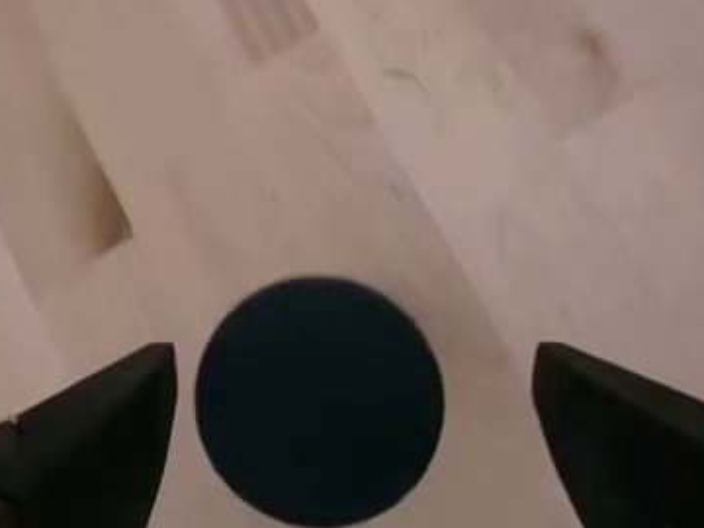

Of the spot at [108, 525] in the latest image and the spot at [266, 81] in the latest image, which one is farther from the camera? Probably the spot at [266, 81] in the latest image.
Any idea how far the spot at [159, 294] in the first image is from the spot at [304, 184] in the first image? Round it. My estimate is 0.06 meters.
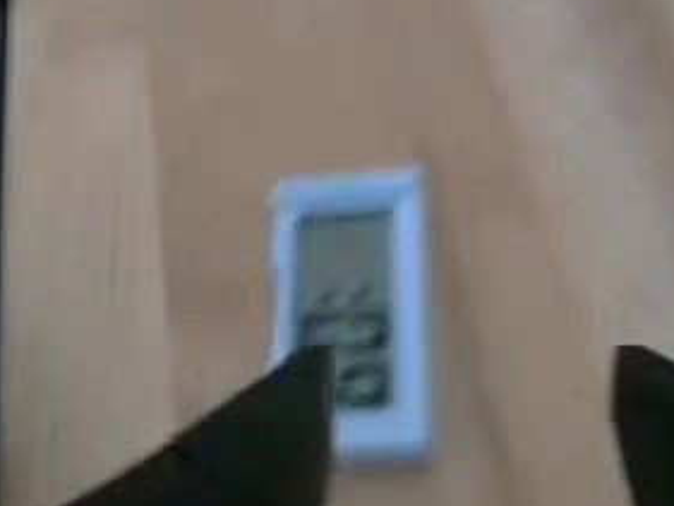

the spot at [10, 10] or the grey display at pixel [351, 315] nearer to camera The grey display at pixel [351, 315], by the look of it.
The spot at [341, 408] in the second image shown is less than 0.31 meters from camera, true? Yep.
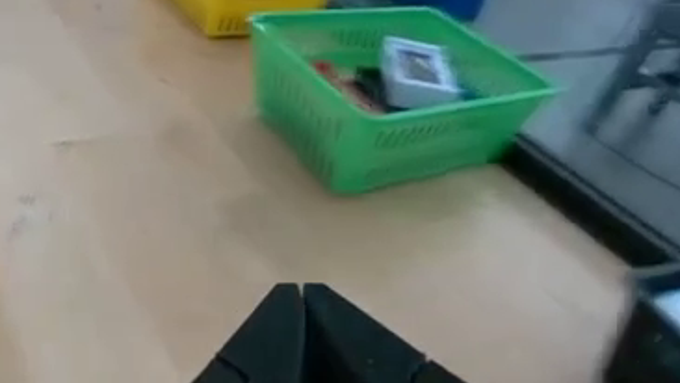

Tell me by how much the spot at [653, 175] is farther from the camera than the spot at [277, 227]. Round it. Around 2.12 meters deeper.
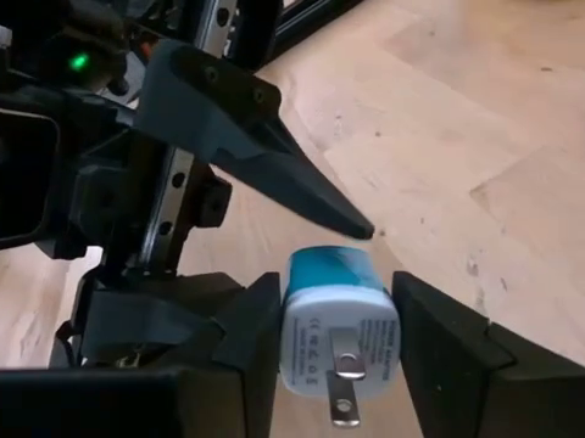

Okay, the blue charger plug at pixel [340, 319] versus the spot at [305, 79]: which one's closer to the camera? The blue charger plug at pixel [340, 319] is closer to the camera.
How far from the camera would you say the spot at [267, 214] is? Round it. Looks like 0.26 meters.
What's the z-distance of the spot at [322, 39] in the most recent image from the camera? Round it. Depth: 0.41 meters.
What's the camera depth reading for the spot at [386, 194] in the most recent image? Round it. About 0.22 meters from the camera.
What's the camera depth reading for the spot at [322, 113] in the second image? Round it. Close to 0.20 meters.
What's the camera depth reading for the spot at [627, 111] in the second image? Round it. Approximately 0.18 meters.
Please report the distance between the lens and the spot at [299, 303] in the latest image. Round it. Somewhere near 0.09 meters.
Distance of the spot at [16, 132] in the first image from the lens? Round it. Approximately 0.23 meters.
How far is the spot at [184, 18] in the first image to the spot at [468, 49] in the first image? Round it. Estimated: 0.10 meters.
